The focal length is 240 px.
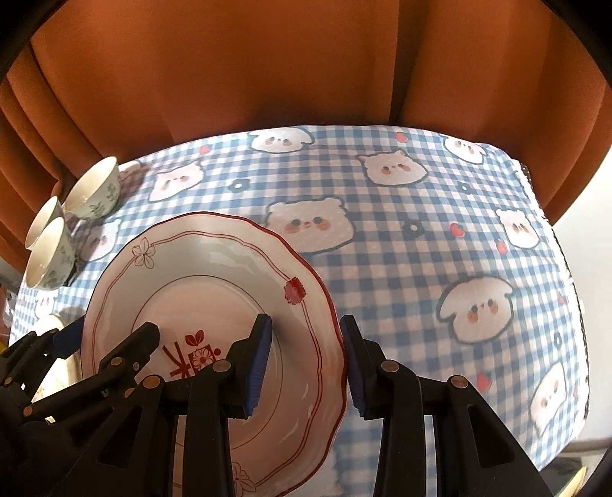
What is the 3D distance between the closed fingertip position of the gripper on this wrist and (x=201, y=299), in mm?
68

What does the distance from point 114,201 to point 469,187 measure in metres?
0.571

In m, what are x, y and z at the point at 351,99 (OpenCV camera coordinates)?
(0.075, -0.260, 0.307)

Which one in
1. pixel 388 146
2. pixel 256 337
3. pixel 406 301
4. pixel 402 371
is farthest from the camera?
pixel 388 146

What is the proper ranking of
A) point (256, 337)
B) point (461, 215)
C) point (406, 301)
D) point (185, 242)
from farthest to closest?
point (461, 215) > point (406, 301) > point (185, 242) > point (256, 337)

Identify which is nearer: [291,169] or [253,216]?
[253,216]

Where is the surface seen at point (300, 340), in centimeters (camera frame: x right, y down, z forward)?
(-0.2, 3.8, 10.9)

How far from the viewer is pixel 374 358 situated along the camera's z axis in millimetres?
82

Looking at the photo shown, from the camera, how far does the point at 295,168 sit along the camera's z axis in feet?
1.023

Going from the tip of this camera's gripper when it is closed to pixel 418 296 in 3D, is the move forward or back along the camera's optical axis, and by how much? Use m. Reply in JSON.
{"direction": "forward", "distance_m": 0.085}

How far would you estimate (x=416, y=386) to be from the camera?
0.206 feet

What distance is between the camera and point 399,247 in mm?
243

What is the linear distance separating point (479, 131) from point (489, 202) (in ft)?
0.666

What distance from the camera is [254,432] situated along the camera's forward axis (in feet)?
0.340

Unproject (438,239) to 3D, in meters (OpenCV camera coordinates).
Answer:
(0.160, -0.027, 0.247)

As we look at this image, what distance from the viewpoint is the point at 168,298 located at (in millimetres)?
138

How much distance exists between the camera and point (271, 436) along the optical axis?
0.317 feet

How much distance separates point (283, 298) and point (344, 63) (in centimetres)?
34.0

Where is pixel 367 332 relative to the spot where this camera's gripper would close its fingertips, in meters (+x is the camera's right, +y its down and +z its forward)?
(0.055, 0.027, 0.072)

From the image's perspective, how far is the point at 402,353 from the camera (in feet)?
0.622

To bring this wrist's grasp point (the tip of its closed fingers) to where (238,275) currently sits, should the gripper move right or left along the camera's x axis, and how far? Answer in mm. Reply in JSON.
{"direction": "left", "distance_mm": 40}

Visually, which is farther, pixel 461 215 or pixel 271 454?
pixel 461 215

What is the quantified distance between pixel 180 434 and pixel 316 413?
0.095m

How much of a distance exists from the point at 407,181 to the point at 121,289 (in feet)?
1.127

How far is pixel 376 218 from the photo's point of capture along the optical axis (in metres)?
0.263

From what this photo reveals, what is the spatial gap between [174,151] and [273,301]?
40.0 centimetres

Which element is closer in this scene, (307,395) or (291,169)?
(307,395)
